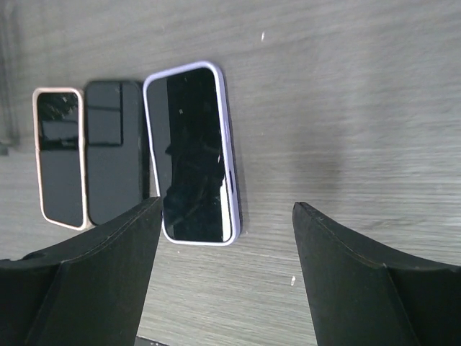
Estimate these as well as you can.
the depth at the phone at <184, 96> in centimetres? About 23.2 centimeters
Relative to the gripper, is the phone at <184, 96> on the left? Yes
